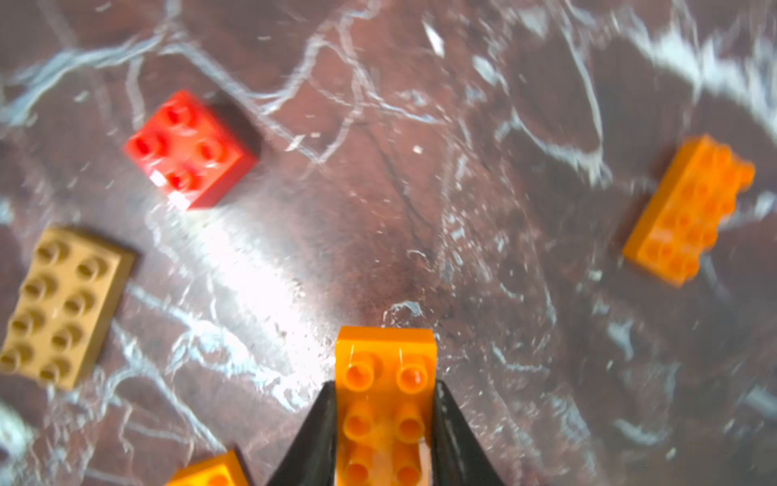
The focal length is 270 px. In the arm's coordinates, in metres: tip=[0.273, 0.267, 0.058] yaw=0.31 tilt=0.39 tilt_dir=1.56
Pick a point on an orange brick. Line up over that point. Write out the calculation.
Orange brick: at (386, 353)
Where the gripper would land: (383, 394)
Offset right in the image ~ -0.001 m
Offset up in the image ~ 0.018 m
Image right, in the arm's axes = (cos(yaw), sin(yaw)) = (cos(0.31), sin(0.31)) = (0.952, 0.305)
Image up, in the arm's axes = (-sin(yaw), cos(yaw)) = (-0.305, 0.952)
Move = offset right * image right + offset up * image up = -0.001 * (0.952, 0.305) + 0.018 * (-0.305, 0.952) = (-0.006, 0.017) m
Target = tip + move = (0.273, 0.267) + (-0.006, 0.017) = (0.267, 0.284) m
Length of the move = sqrt((-0.006)**2 + 0.017**2) = 0.018 m
Lined up before the move (within 0.02 m)? 0.018 < 0.02, so yes
